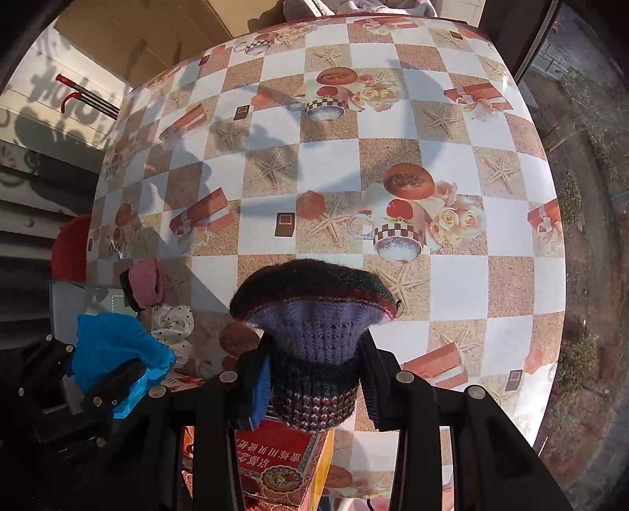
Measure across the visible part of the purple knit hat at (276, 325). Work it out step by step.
Real size ~ 5.8 cm
Edges: (229, 304), (358, 361)
Size in pixels = sqrt((358 - 229)**2 + (361 - 304)**2) = 141 px
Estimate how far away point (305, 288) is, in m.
0.083
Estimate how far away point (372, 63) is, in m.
0.231
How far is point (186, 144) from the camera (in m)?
0.279
